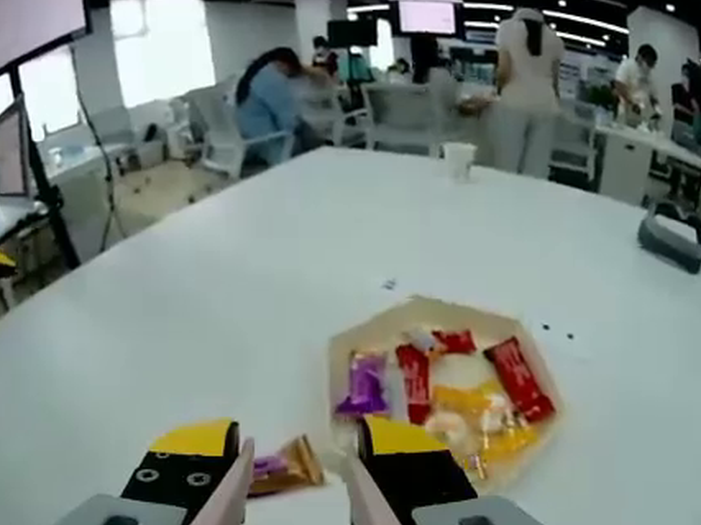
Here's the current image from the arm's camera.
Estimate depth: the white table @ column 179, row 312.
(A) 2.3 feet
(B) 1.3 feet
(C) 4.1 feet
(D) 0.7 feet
(B)
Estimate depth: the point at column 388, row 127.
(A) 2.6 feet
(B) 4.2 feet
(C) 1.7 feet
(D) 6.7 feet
(D)
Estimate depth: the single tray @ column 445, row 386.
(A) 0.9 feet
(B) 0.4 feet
(A)
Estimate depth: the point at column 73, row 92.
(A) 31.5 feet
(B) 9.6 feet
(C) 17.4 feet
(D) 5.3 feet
(B)
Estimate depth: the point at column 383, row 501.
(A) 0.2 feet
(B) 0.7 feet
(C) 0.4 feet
(A)
